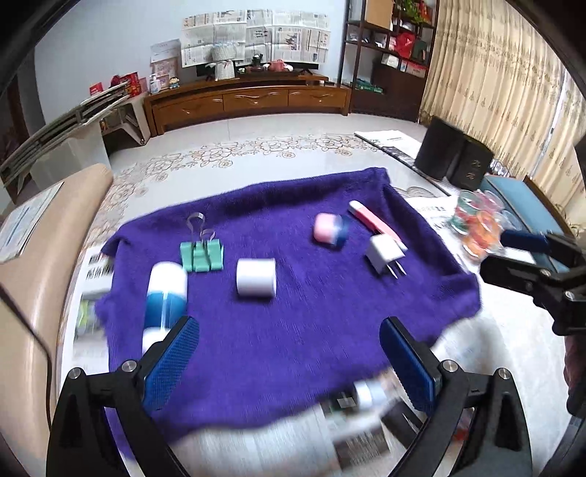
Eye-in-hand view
Q: A box must be placed so both the white roll at <255, 274> and the white plug at <383, 250> are to its left in the image. Which one should it sit just beside, the white plug at <383, 250> or the white roll at <255, 274>?
[A] the white plug [B] the white roll
A: A
Q: If this camera image were flipped horizontally once, which side of the white roll at <255, 274> would the white plug at <383, 250> be on: left or right?
[A] left [B] right
A: A
